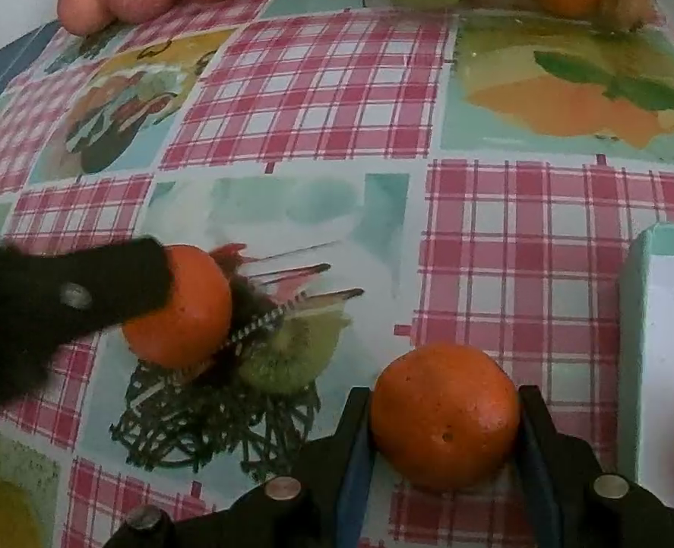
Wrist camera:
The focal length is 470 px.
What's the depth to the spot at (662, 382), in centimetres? About 10.3 centimetres.
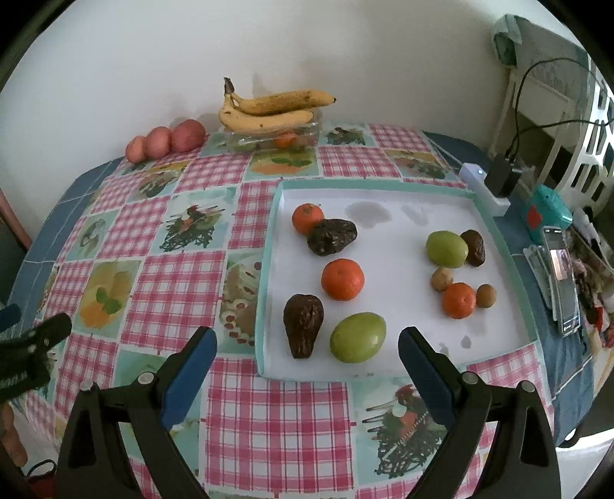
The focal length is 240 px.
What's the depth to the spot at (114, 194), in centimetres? About 35.4 centimetres.
